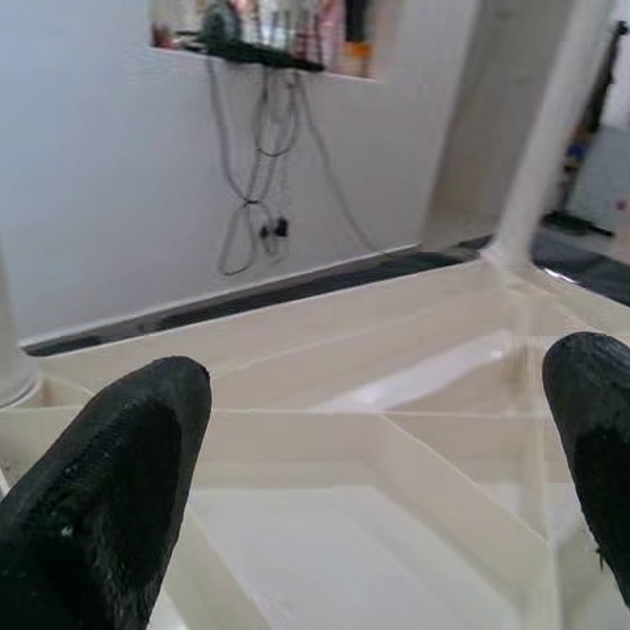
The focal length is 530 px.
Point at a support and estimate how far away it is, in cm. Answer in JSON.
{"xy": [579, 55], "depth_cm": 45.5}
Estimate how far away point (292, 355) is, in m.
0.313
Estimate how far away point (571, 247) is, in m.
0.757
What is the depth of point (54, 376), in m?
0.251
